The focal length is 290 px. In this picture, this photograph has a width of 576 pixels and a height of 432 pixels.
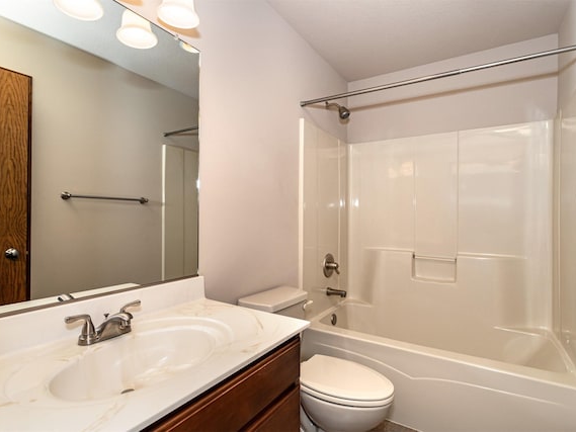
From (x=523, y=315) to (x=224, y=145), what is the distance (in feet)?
7.50

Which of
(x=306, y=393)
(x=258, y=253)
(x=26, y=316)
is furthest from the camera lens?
(x=258, y=253)

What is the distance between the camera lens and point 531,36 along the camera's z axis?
2.08 meters

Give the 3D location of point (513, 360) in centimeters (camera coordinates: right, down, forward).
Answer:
(151, 97, 195)

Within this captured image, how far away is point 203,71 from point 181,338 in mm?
1124

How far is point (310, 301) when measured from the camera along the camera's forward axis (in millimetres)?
1849

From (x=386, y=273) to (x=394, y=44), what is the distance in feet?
5.92

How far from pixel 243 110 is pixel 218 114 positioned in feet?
0.62

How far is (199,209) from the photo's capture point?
1.31m

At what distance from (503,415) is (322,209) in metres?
1.53

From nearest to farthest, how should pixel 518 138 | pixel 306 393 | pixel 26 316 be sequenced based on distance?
pixel 26 316 → pixel 306 393 → pixel 518 138

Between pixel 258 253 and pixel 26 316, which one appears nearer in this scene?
pixel 26 316

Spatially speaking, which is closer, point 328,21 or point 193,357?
point 193,357

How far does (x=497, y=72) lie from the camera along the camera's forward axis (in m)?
2.24

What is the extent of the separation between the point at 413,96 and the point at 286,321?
7.69 feet

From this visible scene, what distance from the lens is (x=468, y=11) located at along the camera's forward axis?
5.90 feet

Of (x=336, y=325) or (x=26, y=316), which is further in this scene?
(x=336, y=325)

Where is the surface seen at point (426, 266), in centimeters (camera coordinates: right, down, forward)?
(114, 41, 240)

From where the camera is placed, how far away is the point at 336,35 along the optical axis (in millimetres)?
2056

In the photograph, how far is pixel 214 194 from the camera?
138 cm

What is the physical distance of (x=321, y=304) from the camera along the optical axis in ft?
7.29

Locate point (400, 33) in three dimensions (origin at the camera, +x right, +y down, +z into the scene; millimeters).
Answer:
(778, -1261, 2030)

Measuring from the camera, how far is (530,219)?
207 cm
